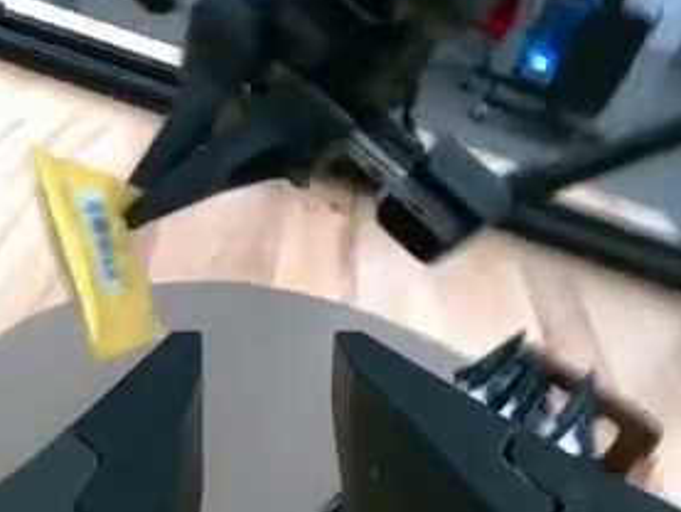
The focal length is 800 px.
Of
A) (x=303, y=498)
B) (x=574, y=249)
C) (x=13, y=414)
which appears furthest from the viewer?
(x=574, y=249)

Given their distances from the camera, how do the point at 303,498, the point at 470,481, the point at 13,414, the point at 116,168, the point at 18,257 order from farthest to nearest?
the point at 116,168 → the point at 18,257 → the point at 303,498 → the point at 13,414 → the point at 470,481

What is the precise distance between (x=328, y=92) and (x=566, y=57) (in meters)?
3.744

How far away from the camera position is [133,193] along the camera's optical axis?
0.854ft

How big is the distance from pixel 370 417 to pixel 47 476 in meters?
0.038

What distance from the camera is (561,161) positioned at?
683 millimetres

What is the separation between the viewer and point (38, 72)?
636 mm

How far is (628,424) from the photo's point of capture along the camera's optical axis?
0.392 m

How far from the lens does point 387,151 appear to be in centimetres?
29.1

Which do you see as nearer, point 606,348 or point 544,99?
point 606,348

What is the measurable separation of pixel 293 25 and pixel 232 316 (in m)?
0.212

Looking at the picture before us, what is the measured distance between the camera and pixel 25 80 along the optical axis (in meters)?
0.615

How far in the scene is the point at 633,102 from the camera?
12.883 ft

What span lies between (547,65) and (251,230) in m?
3.492

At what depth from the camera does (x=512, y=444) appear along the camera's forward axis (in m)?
0.077

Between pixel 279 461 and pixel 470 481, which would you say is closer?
pixel 470 481

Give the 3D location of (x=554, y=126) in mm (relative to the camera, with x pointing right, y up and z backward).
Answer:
(963, 601, -3896)

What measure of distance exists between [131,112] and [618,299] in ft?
1.358

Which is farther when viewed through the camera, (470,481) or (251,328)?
(251,328)

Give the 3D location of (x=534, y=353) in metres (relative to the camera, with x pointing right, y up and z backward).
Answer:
(0.087, -0.045, -0.392)

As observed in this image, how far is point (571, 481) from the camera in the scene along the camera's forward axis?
7.1cm

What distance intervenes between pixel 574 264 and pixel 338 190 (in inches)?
8.03

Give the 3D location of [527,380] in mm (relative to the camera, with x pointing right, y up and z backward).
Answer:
(78, -53, -362)
